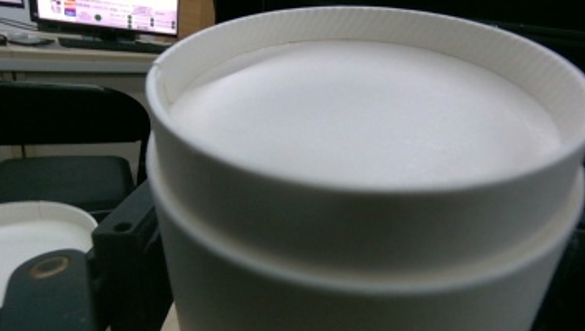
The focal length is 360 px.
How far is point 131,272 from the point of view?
7.0cm

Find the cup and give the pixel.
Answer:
(361, 124)

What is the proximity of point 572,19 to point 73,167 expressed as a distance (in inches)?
58.37

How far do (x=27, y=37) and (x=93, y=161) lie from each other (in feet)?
2.11

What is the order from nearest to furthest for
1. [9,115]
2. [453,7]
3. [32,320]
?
[32,320], [9,115], [453,7]

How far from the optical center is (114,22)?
1657 millimetres

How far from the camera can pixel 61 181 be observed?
3.579 feet

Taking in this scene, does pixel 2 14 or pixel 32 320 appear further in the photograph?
pixel 2 14

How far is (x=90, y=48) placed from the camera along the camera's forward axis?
4.763 ft

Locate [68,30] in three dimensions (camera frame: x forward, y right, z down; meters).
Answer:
(1.580, -0.992, -0.598)

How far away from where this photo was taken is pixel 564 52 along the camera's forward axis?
88.4 centimetres

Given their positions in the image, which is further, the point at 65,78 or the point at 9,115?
the point at 65,78

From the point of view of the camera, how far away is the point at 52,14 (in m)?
1.51

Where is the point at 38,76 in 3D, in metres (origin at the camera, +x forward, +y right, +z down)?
(1.288, -0.913, -0.319)

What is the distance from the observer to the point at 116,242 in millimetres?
69

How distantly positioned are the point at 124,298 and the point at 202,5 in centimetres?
228.1

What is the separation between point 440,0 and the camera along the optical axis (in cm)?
107.7

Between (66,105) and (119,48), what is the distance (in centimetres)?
81.0
